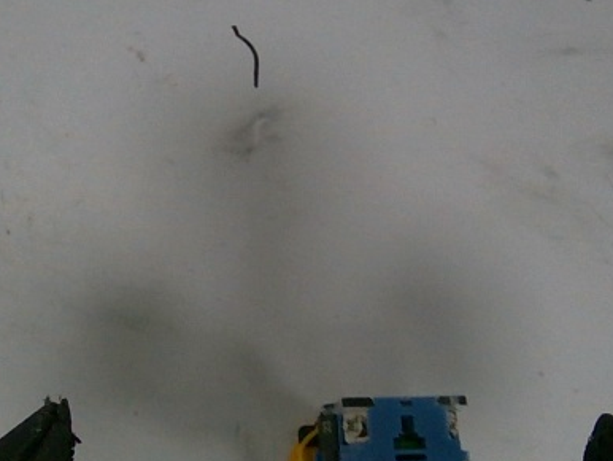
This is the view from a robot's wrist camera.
please estimate depth for the button at 393,460
A: 12 inches
B: 25 inches
C: 6 inches
D: 52 inches
Answer: C: 6 inches
the spot at pixel 86,242 vs the spot at pixel 377,131, which is further away
A: the spot at pixel 377,131
B: the spot at pixel 86,242
Answer: A: the spot at pixel 377,131
What's the spatial distance between the spot at pixel 467,29 and the spot at pixel 86,242?
A: 8 inches
B: 3 inches
C: 4 inches
D: 6 inches
Answer: A: 8 inches
Now determine: the spot at pixel 461,340 or the spot at pixel 467,29, which is farther from the camera?
A: the spot at pixel 467,29
B: the spot at pixel 461,340
Answer: A: the spot at pixel 467,29
From the camera, how far is the spot at pixel 161,306?
A: 26 inches
B: 15 inches
C: 5 inches
D: 9 inches
Answer: D: 9 inches
Range to the spot at pixel 497,430?
A: 9 inches
B: 5 inches
C: 17 inches
D: 3 inches
Answer: A: 9 inches
Give the depth of the spot at pixel 285,186 relative to the camera.
A: 19 inches
B: 10 inches
Answer: B: 10 inches
